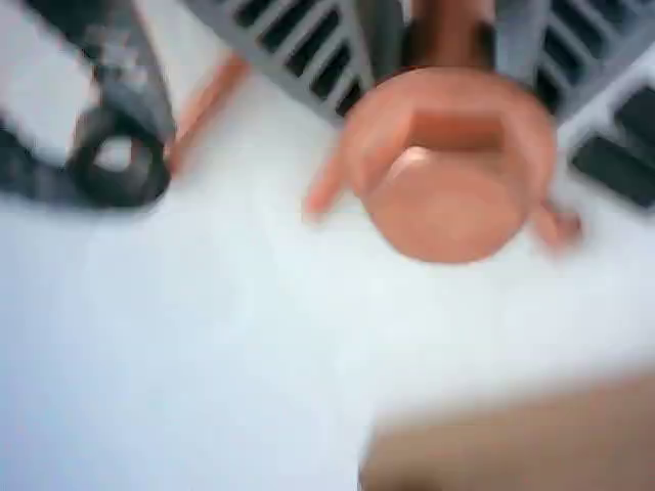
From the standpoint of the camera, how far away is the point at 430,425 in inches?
12.57

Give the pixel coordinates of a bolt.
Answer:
[449, 173]

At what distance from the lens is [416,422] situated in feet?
1.046

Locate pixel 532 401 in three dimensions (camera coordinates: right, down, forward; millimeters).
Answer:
(154, 115, 333)

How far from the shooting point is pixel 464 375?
0.333m

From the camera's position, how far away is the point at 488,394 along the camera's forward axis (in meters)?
0.331

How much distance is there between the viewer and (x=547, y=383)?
33.9 centimetres

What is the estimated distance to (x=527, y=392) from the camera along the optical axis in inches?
13.17

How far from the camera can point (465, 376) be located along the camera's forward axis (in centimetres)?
33.3

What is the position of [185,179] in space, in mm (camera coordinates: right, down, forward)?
(-98, -45, 348)

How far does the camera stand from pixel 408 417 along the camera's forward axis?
0.319m
